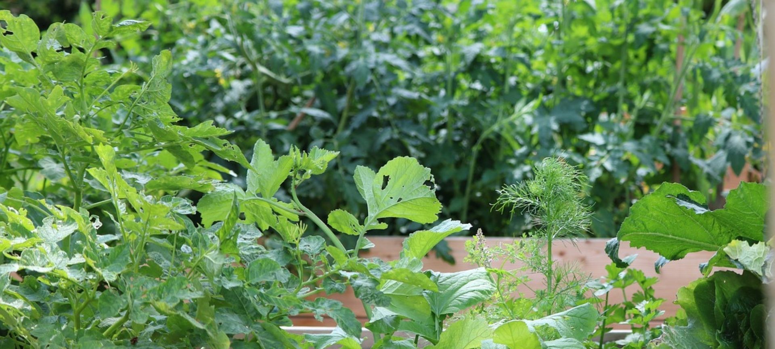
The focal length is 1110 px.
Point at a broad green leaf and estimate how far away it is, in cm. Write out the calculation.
Pixel: (666, 219)
Opposite edges: (625, 219), (734, 232)
Span in pixels = √((734 - 625)² + (232 - 219)²) = 110 px
Actual span ≈ 21.4 cm
Distance from the camera = focal length · actual span / span in pixels = 1110 · 21.4 / 110 = 215.9 cm
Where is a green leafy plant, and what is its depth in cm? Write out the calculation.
Pixel: (550, 226)
Opposite edges: (544, 159), (556, 310)
Span in pixels = √((556 - 544)² + (310 - 159)²) = 151 px
Actual span ≈ 29.5 cm
Distance from the camera = focal length · actual span / span in pixels = 1110 · 29.5 / 151 = 216.9 cm
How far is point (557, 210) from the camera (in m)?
2.156
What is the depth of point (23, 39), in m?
2.022
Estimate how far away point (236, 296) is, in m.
1.911
